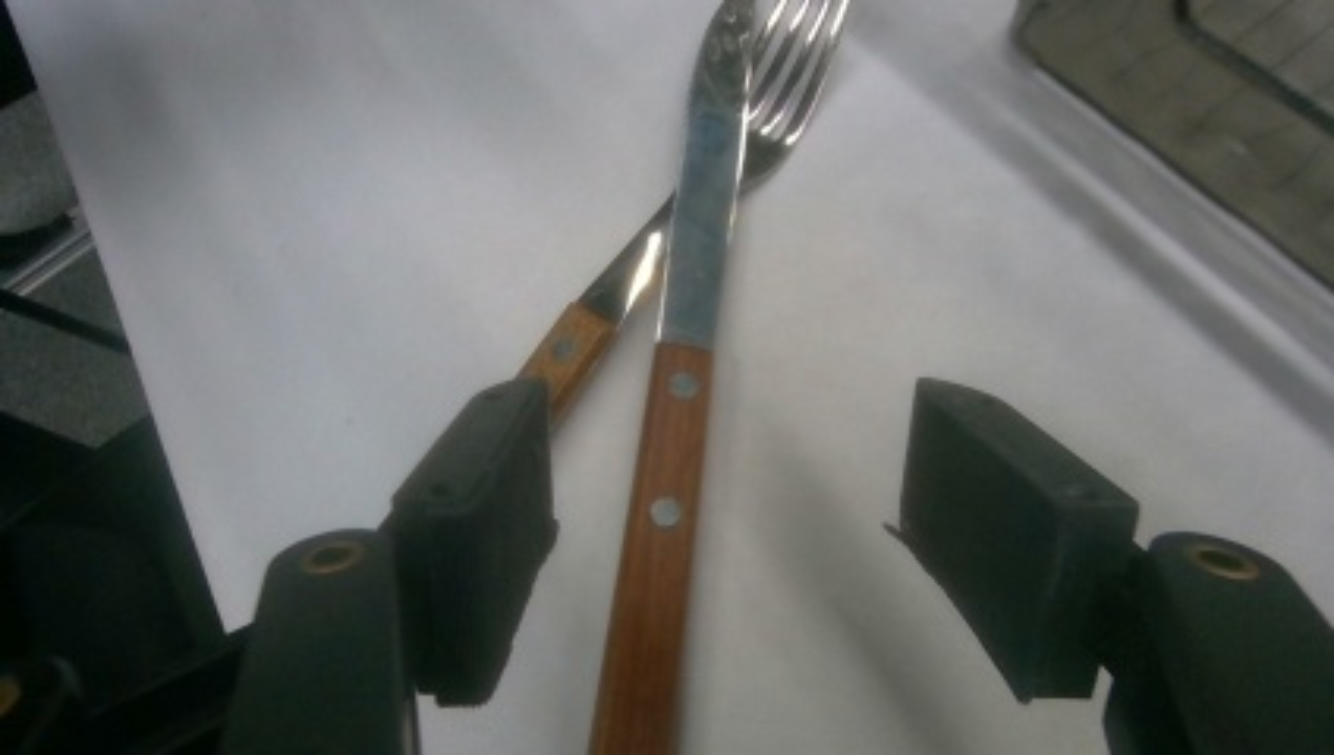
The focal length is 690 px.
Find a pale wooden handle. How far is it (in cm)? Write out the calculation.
Pixel: (646, 633)
Edges: (624, 547), (689, 557)
Apparent size = √((689 - 624)² + (557 - 547)²) = 66 px
Physical size ≈ 1.3 cm
Depth = focal length · physical size / apparent size = 690 · 1.3 / 66 = 13.6 cm
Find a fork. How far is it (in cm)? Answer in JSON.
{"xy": [797, 36], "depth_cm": 18.1}
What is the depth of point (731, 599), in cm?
14.3
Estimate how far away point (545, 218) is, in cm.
18.0
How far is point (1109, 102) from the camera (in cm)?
15.4
